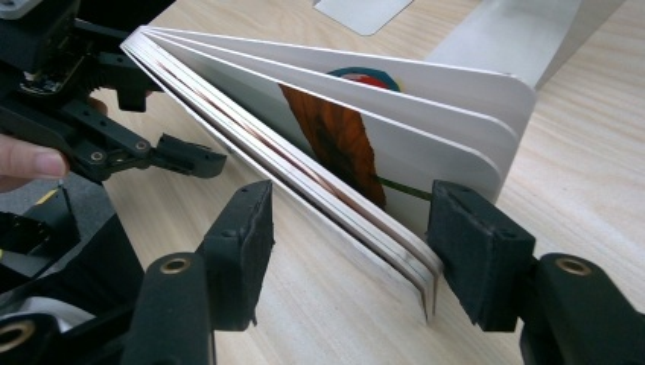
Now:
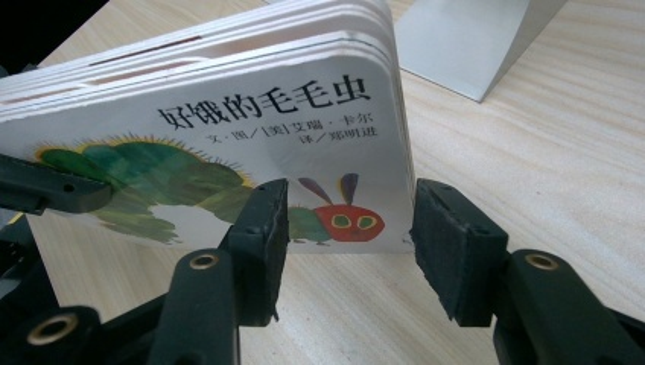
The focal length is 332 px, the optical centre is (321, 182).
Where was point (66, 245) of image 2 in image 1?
[144, 215]
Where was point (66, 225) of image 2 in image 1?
[143, 198]
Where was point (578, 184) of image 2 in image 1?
[599, 183]
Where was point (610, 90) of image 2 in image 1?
[630, 108]
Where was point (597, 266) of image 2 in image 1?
[611, 249]
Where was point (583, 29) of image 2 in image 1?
[609, 55]
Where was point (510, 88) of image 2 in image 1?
[543, 102]
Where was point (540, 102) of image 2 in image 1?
[569, 115]
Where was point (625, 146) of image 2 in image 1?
[640, 154]
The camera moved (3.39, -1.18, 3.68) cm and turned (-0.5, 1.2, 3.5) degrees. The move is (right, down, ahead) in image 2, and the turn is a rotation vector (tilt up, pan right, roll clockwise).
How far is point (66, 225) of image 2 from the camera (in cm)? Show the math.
Match in image 1: (143, 198)
Lens distortion: small
Without the rotation = (143, 198) rotated by (0.5, -1.2, -3.5) degrees = (135, 206)
Disparity in x = 135 - 66 = 69 px
Pixels from centre = 135 - 321 = -186 px
Depth = (focal length · move right - pixels from centre · move ahead) / disparity = (332 · 3.39 - (-186) · 3.68) / 69 = (1125.48 - (-684.48)) / 69 = 1809.96 / 69 = 26.2 cm
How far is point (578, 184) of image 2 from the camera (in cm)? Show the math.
Match in image 1: (599, 183)
Lens distortion: small
Without the rotation = (599, 183) rotated by (0.5, -1.2, -3.5) degrees = (587, 164)
Disparity in y = 164 - 184 = -20 px
Pixels from centre = 164 - 182 = -18 px
Depth = (focal length · move down - pixels from centre · move ahead) / disparity = (332 · (-1.18) - (-18) · 3.68) / (-20) = (-391.76 - (-66.24)) / (-20) = -325.52 / (-20) = 16.3 cm
